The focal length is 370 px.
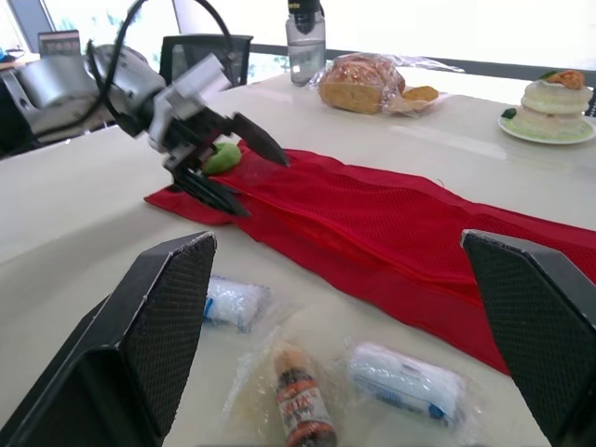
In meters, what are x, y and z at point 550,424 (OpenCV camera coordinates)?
(0.047, 0.038, 0.067)

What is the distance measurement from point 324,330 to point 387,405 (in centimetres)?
6.8

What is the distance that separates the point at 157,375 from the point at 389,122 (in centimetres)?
59.0

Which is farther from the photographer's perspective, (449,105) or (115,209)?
(449,105)

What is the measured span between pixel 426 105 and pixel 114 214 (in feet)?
1.585

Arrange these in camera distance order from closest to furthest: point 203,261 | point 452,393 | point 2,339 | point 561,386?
point 561,386, point 203,261, point 452,393, point 2,339

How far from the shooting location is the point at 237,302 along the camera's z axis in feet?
0.910

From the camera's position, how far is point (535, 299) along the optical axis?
0.230 feet

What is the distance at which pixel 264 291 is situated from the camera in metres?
0.286

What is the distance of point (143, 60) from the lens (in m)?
0.348

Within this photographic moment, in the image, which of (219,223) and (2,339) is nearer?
(2,339)

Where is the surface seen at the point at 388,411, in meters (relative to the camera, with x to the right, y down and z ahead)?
(0.053, 0.111, 0.213)

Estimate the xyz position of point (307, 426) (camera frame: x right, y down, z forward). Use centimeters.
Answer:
(0.5, 11.0, 19.5)

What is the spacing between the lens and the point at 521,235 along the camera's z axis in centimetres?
32.2

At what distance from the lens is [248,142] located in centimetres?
37.9

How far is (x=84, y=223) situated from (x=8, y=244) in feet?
0.249

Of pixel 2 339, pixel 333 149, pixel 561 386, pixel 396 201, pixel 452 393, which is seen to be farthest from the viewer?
pixel 333 149

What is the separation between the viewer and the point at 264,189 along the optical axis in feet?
1.386

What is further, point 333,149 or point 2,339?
point 333,149

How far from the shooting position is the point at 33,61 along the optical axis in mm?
298

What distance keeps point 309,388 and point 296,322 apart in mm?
66

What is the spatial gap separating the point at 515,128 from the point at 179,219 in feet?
1.558

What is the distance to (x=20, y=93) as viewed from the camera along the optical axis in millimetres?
293
